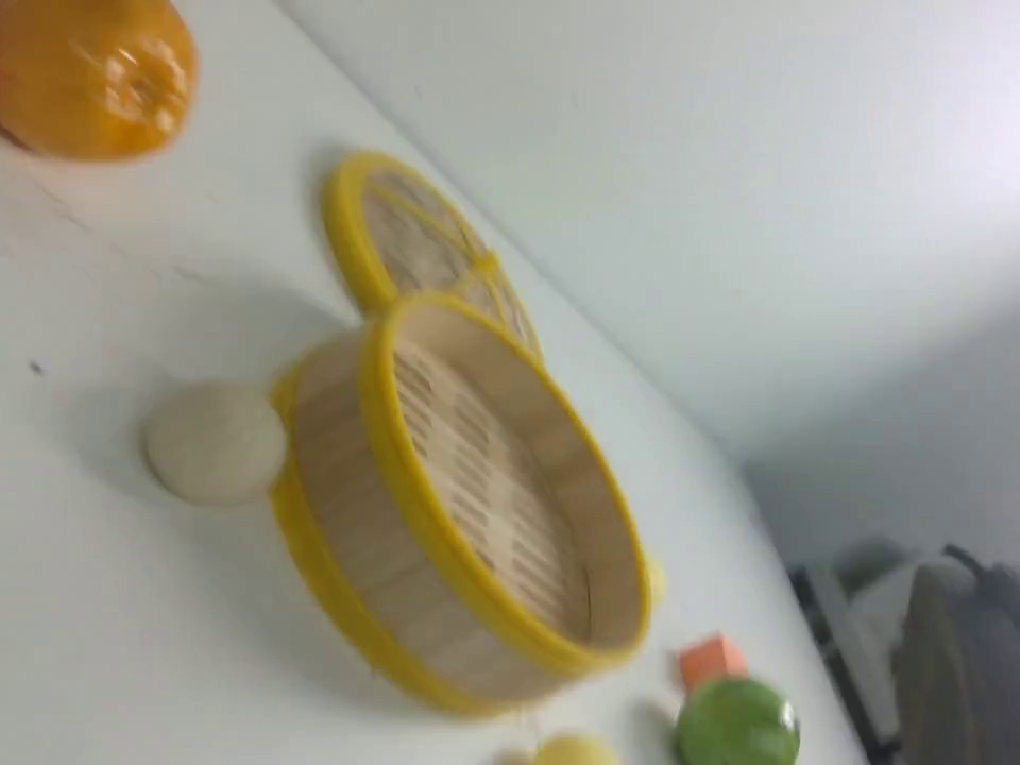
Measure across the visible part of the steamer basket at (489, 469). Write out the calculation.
Actual size ≈ 18.7 cm
Edges: (346, 336), (555, 690)
Size in pixels = √((555 − 346)² + (690 − 336)²) = 411 px
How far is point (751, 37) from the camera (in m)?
0.82
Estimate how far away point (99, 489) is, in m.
0.32
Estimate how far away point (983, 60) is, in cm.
88.8
